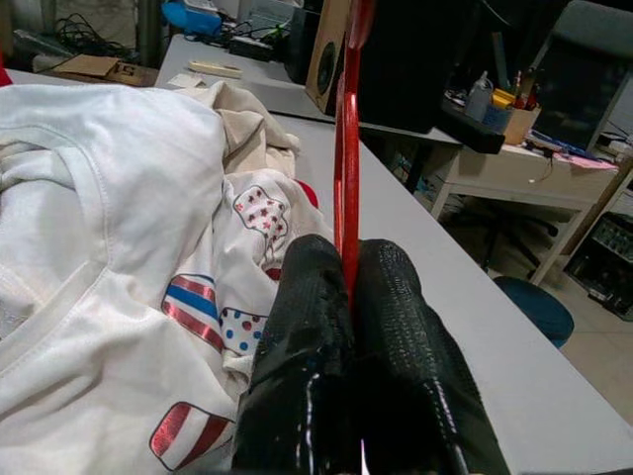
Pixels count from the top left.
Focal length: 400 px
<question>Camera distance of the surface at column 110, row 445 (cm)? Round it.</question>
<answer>approximately 18cm</answer>
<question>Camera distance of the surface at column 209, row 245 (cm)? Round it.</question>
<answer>approximately 24cm</answer>
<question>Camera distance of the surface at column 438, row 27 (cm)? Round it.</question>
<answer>approximately 84cm</answer>
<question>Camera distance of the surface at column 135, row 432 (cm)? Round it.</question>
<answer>approximately 19cm</answer>
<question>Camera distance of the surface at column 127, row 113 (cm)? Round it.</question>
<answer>approximately 23cm</answer>
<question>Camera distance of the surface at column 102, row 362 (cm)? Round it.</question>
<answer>approximately 18cm</answer>
